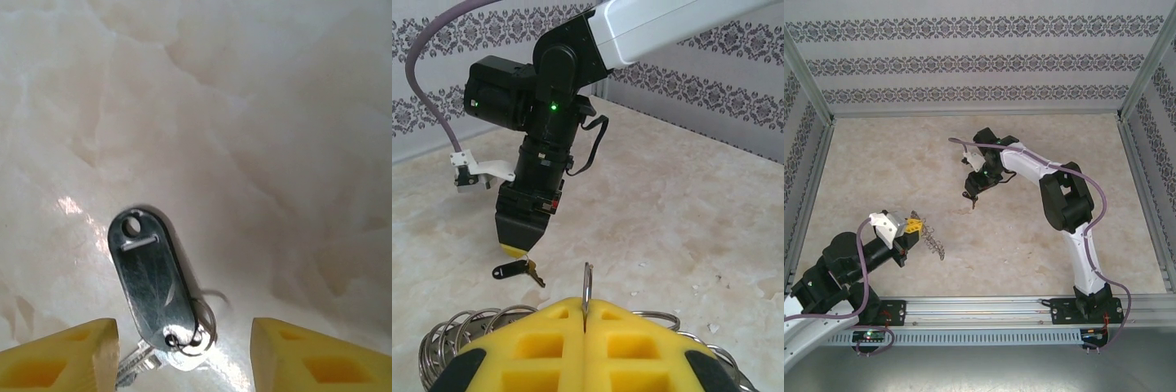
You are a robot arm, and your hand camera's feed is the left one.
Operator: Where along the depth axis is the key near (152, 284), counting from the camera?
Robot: The camera depth at the key near (152, 284) is 11.5 centimetres.
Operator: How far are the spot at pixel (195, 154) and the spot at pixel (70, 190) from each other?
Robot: The segment joining the spot at pixel (195, 154) and the spot at pixel (70, 190) has a length of 4.8 centimetres.
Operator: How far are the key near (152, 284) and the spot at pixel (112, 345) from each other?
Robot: As the crow flies, the key near (152, 284) to the spot at pixel (112, 345) is 3.1 centimetres.
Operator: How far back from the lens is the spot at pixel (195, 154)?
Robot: The spot at pixel (195, 154) sits 10.6 centimetres from the camera.
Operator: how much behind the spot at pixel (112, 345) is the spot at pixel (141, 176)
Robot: The difference in camera distance, the spot at pixel (141, 176) minus the spot at pixel (112, 345), is 2.7 centimetres.
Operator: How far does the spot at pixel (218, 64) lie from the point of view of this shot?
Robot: The camera's distance to the spot at pixel (218, 64) comes out to 10.0 centimetres.
